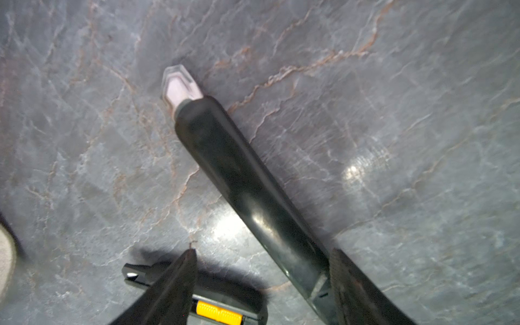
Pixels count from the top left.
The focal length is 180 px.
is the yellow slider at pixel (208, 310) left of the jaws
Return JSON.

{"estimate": true}

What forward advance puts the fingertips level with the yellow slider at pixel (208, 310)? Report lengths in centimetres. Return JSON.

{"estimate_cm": 0.9}

